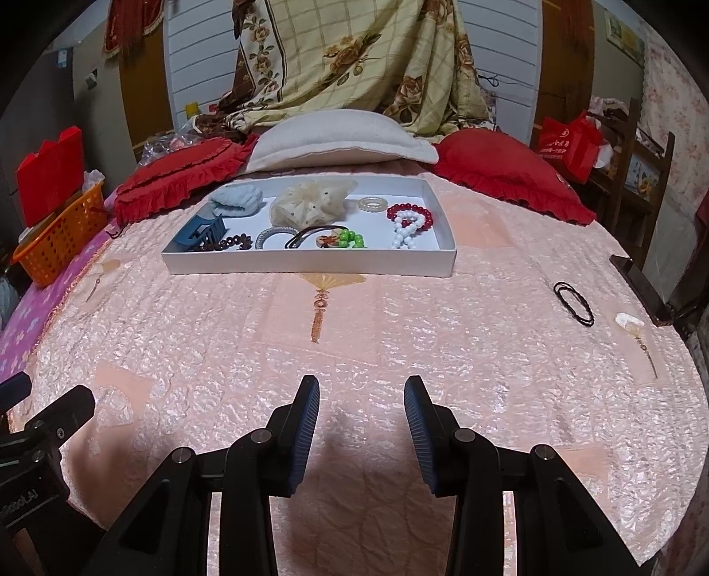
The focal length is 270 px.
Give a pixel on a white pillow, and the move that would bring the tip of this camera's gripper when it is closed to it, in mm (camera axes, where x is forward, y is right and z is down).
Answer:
[341, 138], offset (309, -29, -371)

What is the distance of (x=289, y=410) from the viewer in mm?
91

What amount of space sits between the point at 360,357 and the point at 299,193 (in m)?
0.253

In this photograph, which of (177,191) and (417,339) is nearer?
(417,339)

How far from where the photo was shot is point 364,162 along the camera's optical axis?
0.498 metres

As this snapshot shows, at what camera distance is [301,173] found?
496 millimetres

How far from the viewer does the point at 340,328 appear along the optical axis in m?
0.225

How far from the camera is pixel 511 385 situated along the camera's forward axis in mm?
183

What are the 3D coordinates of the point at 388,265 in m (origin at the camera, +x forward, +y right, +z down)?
(0.262, 0.031, -0.049)

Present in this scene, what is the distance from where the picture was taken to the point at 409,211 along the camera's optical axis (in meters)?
0.365

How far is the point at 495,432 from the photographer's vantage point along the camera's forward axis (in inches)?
6.26

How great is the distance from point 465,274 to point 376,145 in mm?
328

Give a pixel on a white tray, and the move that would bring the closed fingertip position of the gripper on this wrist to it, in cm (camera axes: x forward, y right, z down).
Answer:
(310, 264), offset (13.7, -4.7, -8.7)

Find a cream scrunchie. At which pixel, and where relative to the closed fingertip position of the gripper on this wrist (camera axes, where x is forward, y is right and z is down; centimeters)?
(310,202), offset (19.4, -5.9, -18.0)

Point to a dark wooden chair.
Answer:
(652, 284)

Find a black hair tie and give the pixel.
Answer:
(574, 299)

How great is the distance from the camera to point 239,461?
0.206 feet

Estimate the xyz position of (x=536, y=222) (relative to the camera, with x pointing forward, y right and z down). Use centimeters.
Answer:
(37.1, 30.5, -15.8)

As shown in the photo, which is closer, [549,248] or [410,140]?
[549,248]

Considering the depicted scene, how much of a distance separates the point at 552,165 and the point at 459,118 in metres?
0.447

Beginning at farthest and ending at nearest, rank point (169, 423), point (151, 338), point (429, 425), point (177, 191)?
1. point (177, 191)
2. point (151, 338)
3. point (169, 423)
4. point (429, 425)

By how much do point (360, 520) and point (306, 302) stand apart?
18.3cm
